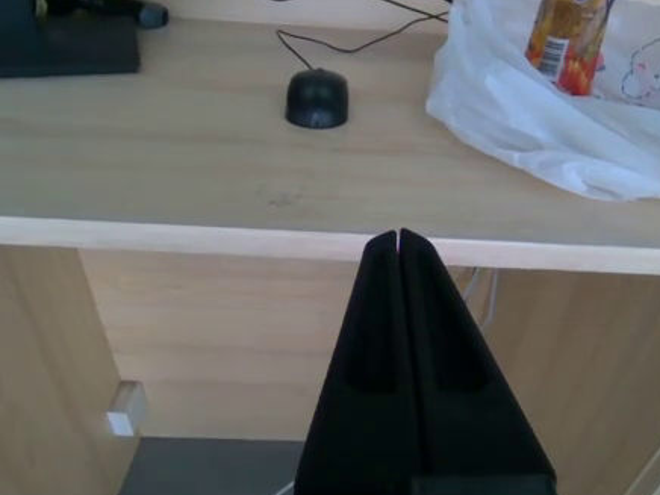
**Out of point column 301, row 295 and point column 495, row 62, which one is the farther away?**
point column 301, row 295

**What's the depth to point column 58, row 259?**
about 31.3 inches

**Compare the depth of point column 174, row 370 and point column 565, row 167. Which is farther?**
point column 174, row 370

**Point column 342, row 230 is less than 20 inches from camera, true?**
yes

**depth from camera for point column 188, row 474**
about 42.9 inches

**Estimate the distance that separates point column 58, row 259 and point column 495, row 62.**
about 28.4 inches

